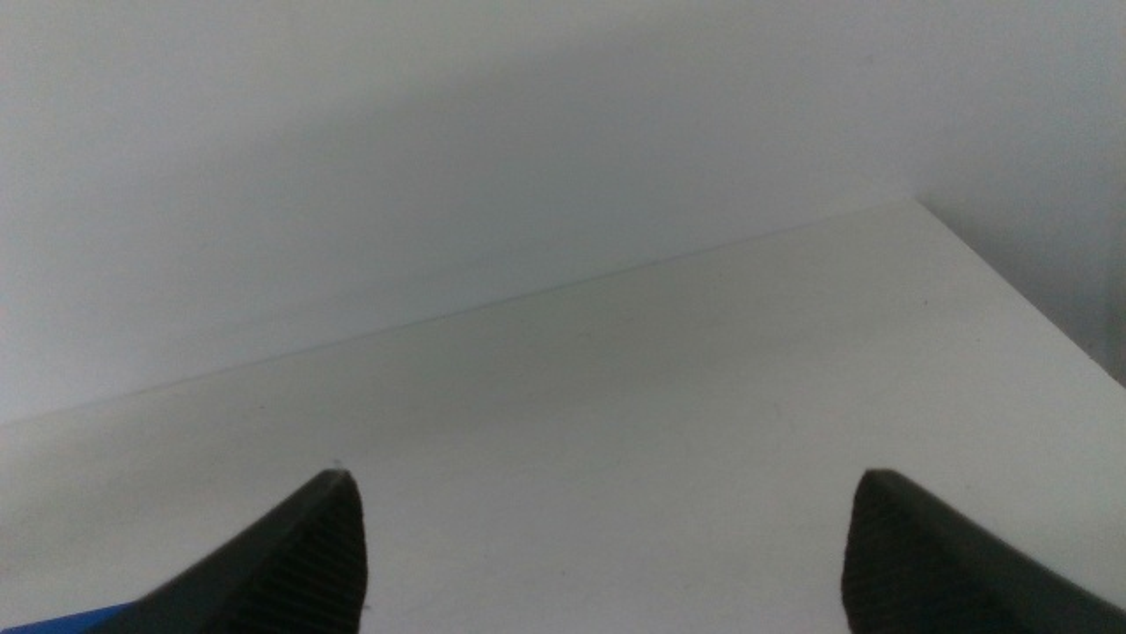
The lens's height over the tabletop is 27.3 cm.
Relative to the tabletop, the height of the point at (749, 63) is 13.6 cm.
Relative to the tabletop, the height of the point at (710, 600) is 0.0 cm.
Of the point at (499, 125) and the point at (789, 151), the point at (789, 151) is lower.
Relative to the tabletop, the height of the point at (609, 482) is 0.0 cm.
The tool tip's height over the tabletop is 19.2 cm.
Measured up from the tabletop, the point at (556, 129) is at 12.7 cm.
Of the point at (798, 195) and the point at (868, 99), the point at (798, 195) is lower.
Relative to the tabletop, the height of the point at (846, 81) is 10.5 cm.
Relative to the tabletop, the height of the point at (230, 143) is 18.3 cm.
